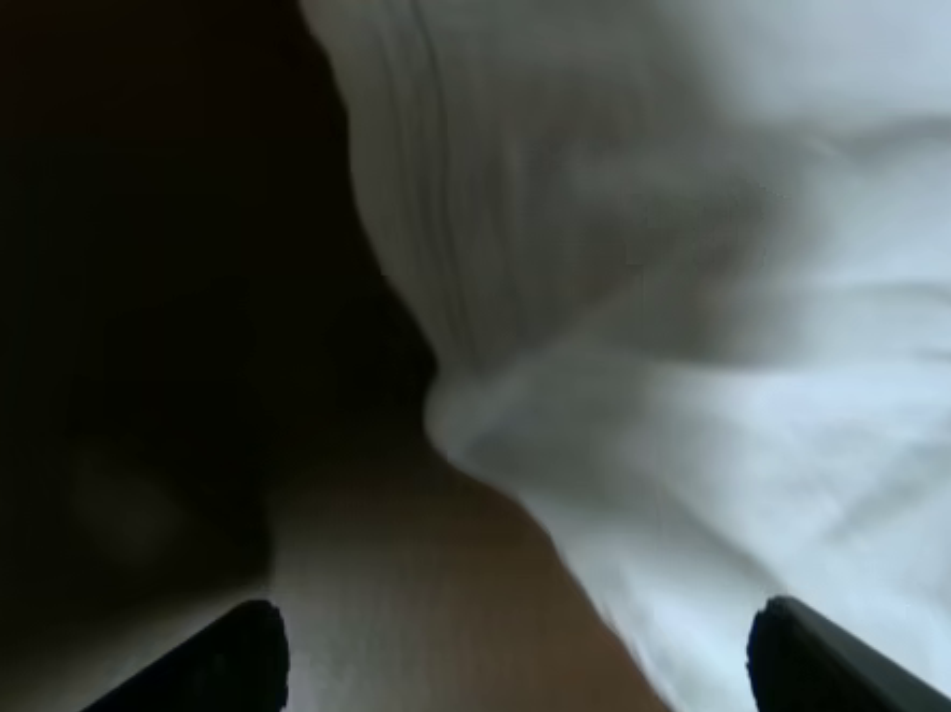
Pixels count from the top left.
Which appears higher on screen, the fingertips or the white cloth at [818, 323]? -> the white cloth at [818, 323]
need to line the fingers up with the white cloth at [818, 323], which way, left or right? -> right
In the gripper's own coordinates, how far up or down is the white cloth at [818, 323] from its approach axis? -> 2.1cm up
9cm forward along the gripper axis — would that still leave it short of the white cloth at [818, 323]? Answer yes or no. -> no
